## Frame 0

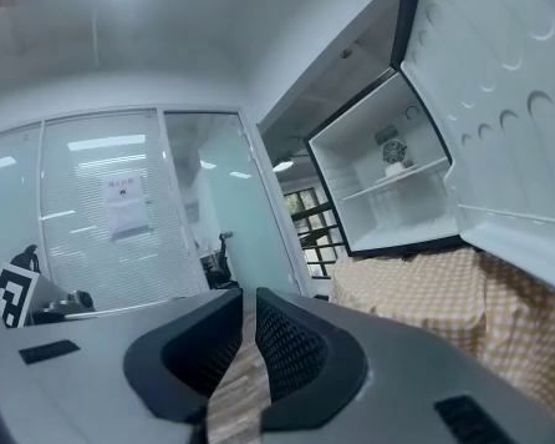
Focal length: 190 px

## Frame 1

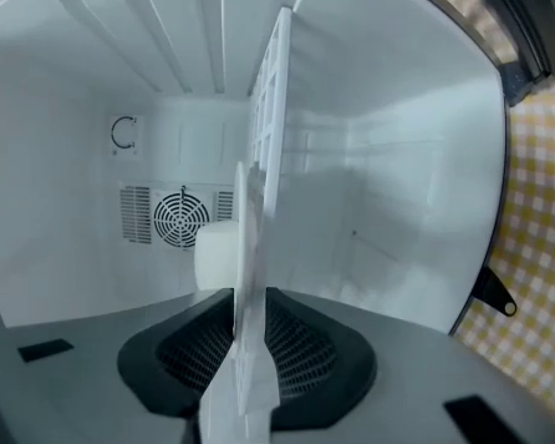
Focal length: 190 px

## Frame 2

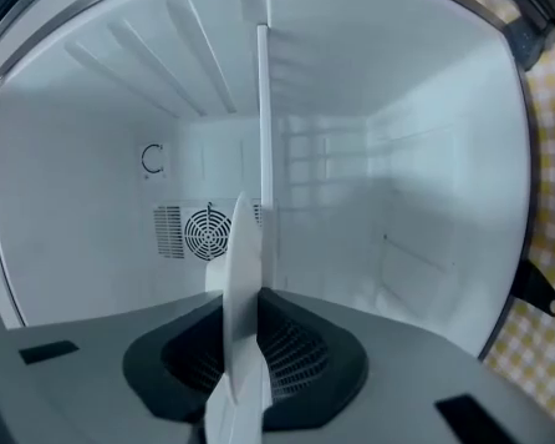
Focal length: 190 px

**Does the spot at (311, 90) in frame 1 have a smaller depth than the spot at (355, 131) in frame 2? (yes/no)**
Yes.

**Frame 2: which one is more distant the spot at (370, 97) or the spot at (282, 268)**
The spot at (282, 268).

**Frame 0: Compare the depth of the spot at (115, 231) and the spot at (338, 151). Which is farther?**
The spot at (115, 231).

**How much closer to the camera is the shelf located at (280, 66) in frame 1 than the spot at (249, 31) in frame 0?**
161.3 cm.

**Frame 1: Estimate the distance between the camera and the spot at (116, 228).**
22.6 cm.

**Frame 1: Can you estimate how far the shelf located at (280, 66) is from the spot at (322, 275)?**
31.4 cm.

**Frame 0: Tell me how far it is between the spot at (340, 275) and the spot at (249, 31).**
283.5 cm.

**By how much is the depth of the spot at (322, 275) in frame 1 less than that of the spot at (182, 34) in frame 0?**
115.8 cm.

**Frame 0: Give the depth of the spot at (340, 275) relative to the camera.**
61.0 cm.

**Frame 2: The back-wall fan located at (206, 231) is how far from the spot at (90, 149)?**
19.6 cm.

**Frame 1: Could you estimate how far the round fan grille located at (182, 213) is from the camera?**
23.8 cm.

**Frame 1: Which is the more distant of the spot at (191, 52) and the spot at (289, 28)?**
The spot at (191, 52).

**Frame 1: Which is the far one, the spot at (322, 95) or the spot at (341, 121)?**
The spot at (341, 121).

